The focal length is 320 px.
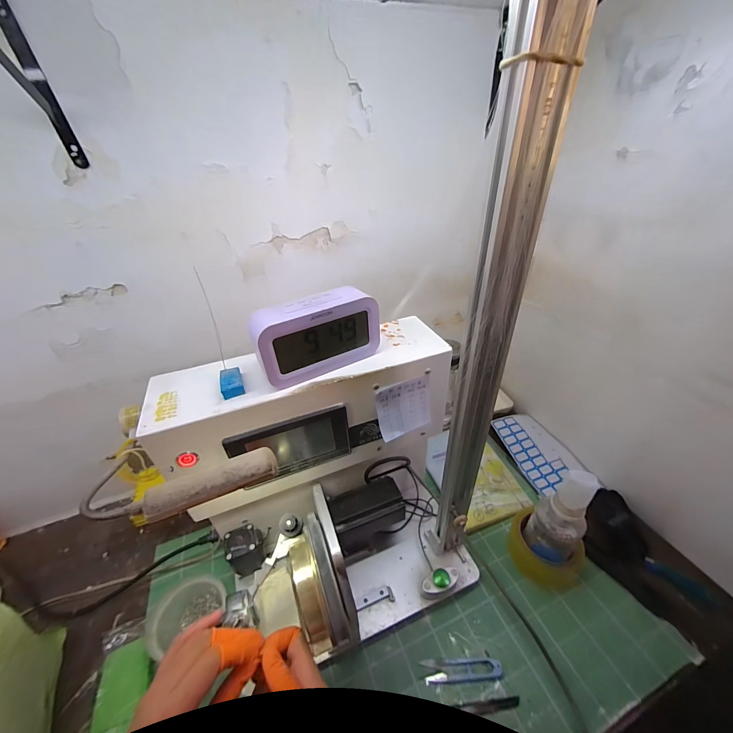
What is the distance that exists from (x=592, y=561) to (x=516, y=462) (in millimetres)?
188

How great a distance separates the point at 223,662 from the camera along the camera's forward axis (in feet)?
0.904

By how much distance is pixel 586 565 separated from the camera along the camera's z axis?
49.6cm

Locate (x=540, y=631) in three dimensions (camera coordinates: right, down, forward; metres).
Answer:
(0.235, 0.358, 0.432)

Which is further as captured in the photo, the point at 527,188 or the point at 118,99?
the point at 118,99

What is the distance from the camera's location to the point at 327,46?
0.409 m

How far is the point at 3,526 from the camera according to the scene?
0.557 m

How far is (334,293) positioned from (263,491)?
0.863 feet

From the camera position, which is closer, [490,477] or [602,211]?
[602,211]

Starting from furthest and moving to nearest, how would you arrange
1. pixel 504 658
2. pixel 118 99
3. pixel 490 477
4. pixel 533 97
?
pixel 490 477, pixel 504 658, pixel 118 99, pixel 533 97

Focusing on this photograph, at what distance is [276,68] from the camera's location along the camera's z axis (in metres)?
0.404

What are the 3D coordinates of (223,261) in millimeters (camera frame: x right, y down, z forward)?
(-220, -161, 492)

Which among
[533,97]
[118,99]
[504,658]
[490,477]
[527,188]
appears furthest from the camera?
[490,477]

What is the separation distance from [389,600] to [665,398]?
503 millimetres

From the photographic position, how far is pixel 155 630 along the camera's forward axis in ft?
1.381

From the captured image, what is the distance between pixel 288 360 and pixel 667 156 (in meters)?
0.553

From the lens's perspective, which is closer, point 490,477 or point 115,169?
point 115,169

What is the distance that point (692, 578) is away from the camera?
480 mm

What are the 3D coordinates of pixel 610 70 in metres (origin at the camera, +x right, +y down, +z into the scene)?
(0.337, -0.409, 0.442)

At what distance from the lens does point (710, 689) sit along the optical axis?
397 mm

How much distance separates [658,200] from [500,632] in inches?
24.93

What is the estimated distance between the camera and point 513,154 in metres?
0.197

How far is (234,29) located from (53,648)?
2.619 ft
